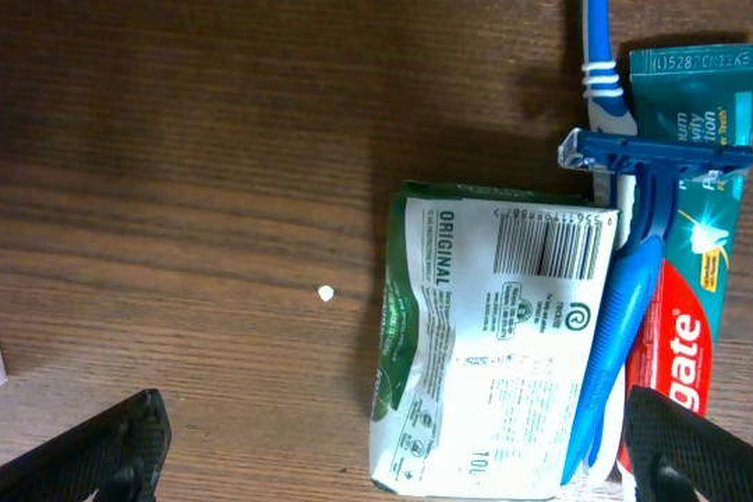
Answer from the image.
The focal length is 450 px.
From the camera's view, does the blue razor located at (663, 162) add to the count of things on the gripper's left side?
no
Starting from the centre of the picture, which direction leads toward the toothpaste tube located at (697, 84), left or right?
right
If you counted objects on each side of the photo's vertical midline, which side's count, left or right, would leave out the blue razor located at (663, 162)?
left
